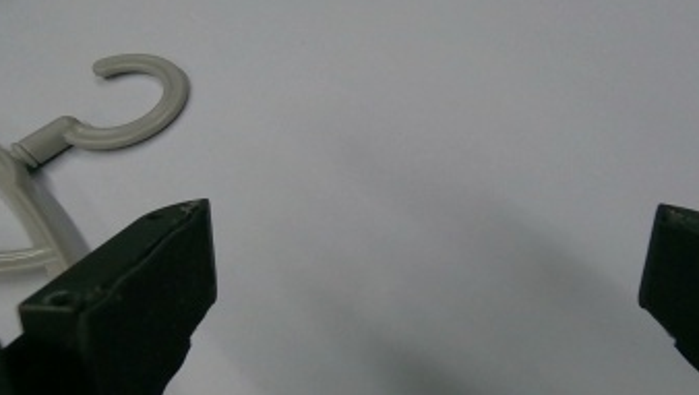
the spot at pixel 211,147 distance from lens ... 20.7 cm
Distance (the spot at pixel 133,96, the spot at pixel 466,342) ... 19.5 cm
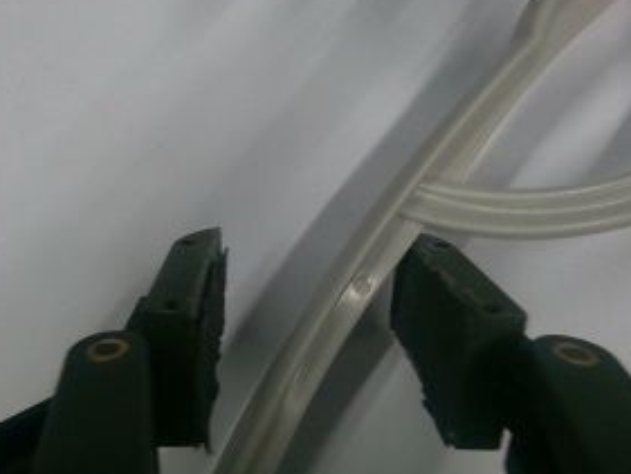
the spot at pixel 288,156 distance from lens ... 13.2 cm
Distance (the spot at pixel 627,306, the spot at pixel 418,28) ... 9.0 cm
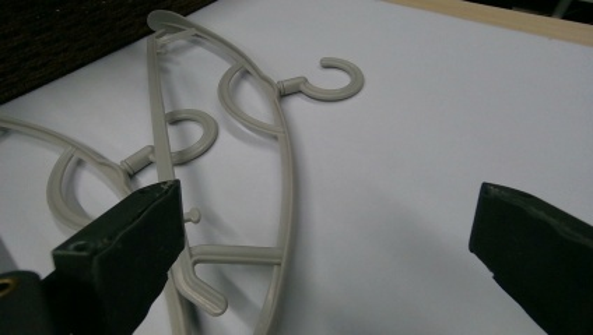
the spot at pixel 65,88 distance from lens ... 32.5 cm
Distance (the spot at pixel 113,50, the spot at pixel 65,88) ... 7.3 cm
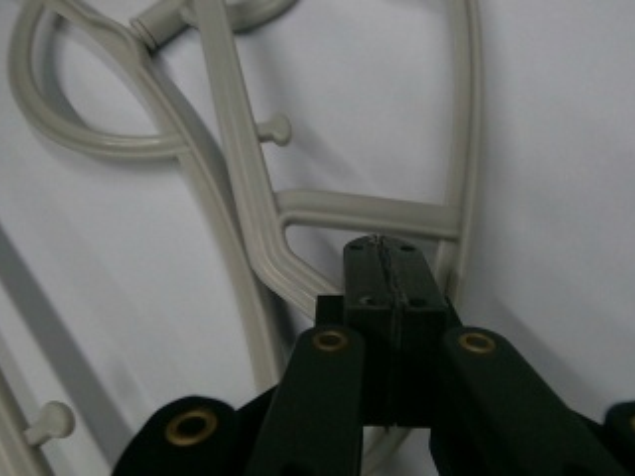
the spot at pixel 630,50 distance from lens ... 13.3 cm
Distance (the spot at pixel 550,244, the spot at pixel 22,205) ... 18.6 cm
